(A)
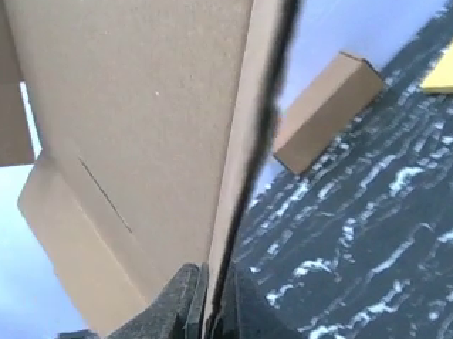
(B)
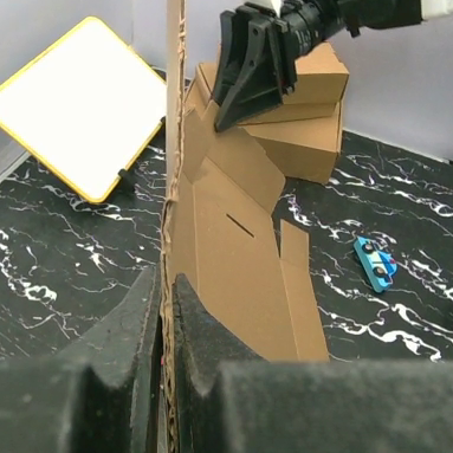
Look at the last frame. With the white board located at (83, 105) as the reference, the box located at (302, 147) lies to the right in the picture.
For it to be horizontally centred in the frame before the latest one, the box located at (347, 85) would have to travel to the left.
